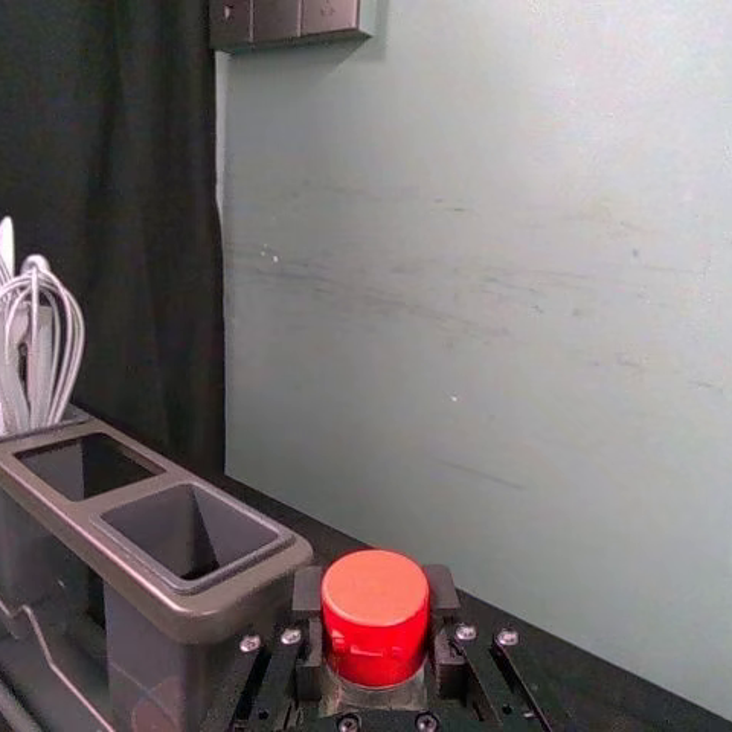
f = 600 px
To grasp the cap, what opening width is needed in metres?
Best guess: 0.023 m.

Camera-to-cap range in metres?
Somewhere near 0.137 m.

